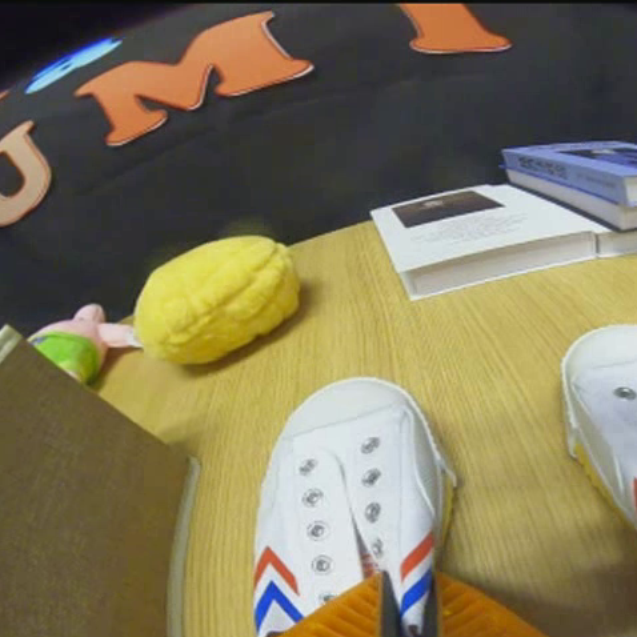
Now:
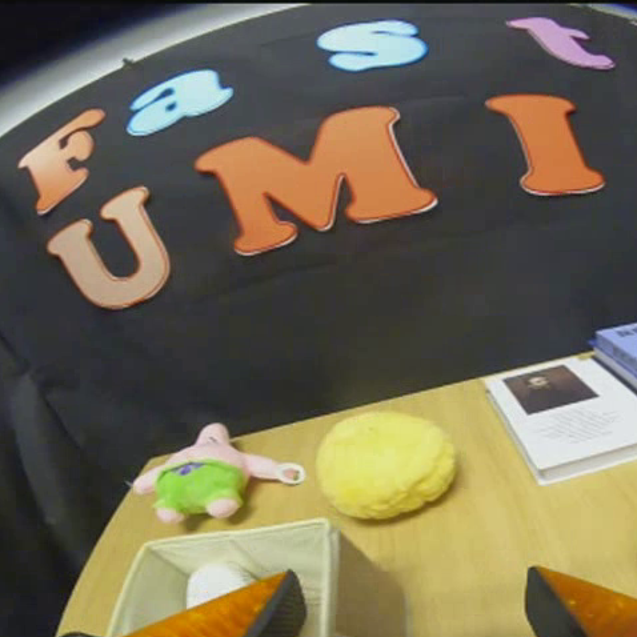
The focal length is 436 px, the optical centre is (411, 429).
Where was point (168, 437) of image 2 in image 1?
hidden
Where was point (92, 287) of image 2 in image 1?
out of view
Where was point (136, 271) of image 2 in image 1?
[22, 186]
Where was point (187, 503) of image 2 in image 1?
hidden
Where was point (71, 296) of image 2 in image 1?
out of view
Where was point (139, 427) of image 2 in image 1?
hidden
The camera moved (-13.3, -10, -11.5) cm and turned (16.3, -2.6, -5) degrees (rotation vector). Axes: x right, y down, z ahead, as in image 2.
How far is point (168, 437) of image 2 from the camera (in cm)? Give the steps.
Same point in image 1: hidden, so can't triangulate
Depth: about 94.8 cm
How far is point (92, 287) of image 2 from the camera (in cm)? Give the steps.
Same point in image 1: out of view, so can't triangulate
Depth: about 71.2 cm
